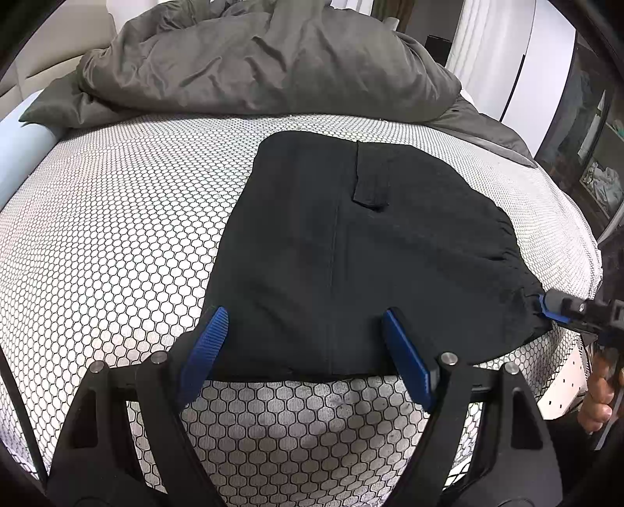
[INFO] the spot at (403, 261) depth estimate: 15.7 cm.
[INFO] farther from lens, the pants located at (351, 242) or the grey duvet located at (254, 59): The grey duvet.
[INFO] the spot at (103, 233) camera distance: 17.5 cm.
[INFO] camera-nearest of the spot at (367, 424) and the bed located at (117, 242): The spot at (367, 424).
